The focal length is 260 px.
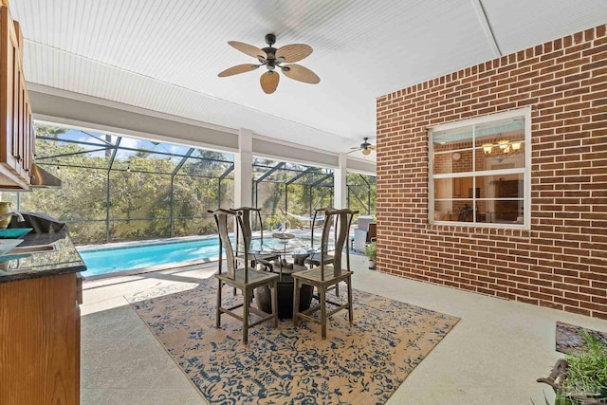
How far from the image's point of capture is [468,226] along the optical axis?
3533 mm

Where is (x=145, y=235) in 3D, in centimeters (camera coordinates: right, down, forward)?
(-529, 111, 881)

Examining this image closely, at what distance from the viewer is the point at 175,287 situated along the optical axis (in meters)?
3.70

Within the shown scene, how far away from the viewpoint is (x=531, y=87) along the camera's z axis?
3004 millimetres

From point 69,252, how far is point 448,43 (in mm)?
3914

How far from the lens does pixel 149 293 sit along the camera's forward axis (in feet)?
11.4

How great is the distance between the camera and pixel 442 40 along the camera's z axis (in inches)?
113

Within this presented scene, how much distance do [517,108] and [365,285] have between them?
2898 millimetres

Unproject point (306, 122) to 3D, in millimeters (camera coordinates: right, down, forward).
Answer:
(75, -1797, 5938)

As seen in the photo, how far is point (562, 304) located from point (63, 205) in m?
11.3

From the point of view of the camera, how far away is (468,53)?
313 cm

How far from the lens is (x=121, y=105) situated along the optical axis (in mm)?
4402

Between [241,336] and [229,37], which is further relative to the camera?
[229,37]

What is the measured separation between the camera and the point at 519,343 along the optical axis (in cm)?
221

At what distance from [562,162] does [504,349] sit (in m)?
2.11

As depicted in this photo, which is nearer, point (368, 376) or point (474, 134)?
point (368, 376)

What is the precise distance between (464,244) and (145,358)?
12.2 feet

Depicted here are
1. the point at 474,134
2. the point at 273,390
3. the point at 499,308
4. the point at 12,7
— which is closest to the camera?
the point at 273,390

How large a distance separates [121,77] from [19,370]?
3776 mm

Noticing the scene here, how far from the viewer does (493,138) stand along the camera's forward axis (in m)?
3.38

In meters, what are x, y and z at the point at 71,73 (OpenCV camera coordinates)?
(-3.09, -1.72, 3.51)

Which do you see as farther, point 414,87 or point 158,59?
point 414,87

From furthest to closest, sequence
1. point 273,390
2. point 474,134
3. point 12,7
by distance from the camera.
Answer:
point 474,134, point 12,7, point 273,390
